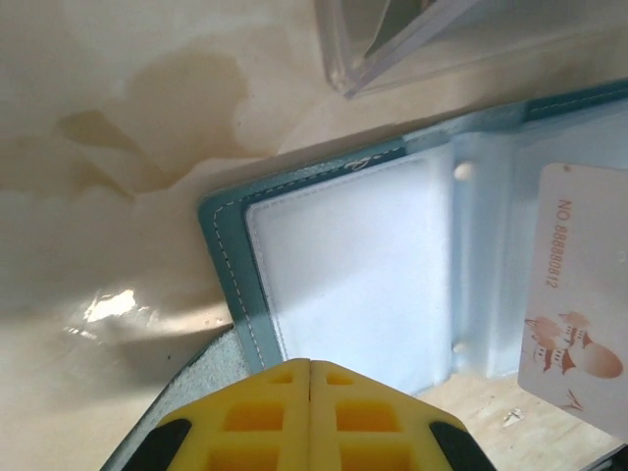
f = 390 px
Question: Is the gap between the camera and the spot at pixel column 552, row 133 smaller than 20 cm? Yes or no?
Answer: yes

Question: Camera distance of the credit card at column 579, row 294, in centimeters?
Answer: 9.5 cm

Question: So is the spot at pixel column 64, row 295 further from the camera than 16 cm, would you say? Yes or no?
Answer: no

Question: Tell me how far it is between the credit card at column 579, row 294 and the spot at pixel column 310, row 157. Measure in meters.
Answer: 0.076 m

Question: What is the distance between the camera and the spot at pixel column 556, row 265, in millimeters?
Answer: 96 mm

